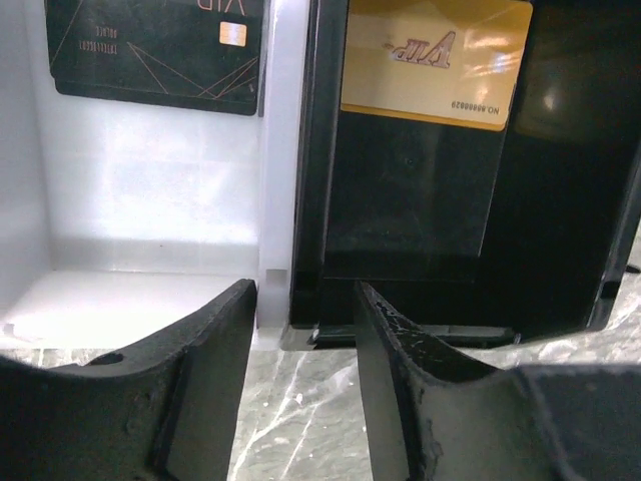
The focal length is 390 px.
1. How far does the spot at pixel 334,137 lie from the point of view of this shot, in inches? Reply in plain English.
The z-distance from the camera to the spot at pixel 334,137 is 4.6 inches.
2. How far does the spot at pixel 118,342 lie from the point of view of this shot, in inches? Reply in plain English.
The z-distance from the camera to the spot at pixel 118,342 is 6.6 inches.
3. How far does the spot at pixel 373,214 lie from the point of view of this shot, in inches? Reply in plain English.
The z-distance from the camera to the spot at pixel 373,214 is 7.9 inches.
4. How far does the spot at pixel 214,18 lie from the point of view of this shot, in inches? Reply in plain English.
The z-distance from the camera to the spot at pixel 214,18 is 6.6 inches.
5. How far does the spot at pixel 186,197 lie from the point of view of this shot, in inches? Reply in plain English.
The z-distance from the camera to the spot at pixel 186,197 is 7.5 inches.
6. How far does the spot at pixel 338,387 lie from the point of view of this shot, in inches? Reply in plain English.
The z-distance from the camera to the spot at pixel 338,387 is 9.2 inches.
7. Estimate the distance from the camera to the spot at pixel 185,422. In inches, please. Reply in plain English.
The range from the camera to the spot at pixel 185,422 is 2.1 inches.
